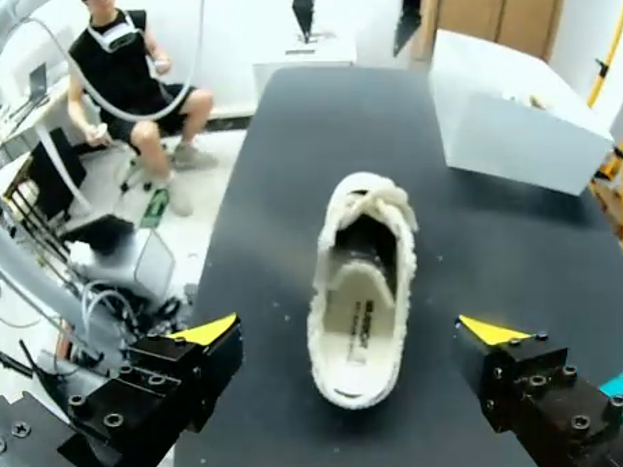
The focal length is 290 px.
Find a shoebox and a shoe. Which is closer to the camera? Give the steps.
Shoebox: at (515, 122), depth ≈ 35.3 cm
Shoe: at (367, 258), depth ≈ 23.8 cm
Comparison: 23.8 < 35.3
Answer: shoe
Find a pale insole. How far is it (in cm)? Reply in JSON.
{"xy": [360, 314], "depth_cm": 26.1}
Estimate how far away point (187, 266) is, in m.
1.040
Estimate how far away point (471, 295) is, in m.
0.304
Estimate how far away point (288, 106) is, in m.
0.544
